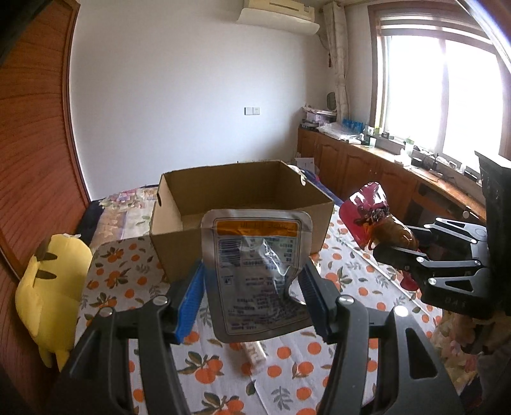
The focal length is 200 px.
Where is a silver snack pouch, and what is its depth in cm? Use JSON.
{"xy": [254, 251], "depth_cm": 10.5}
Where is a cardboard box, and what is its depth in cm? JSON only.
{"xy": [265, 185], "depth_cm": 52.4}
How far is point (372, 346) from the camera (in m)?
0.204
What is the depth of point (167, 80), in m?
1.420
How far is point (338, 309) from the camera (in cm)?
6.9
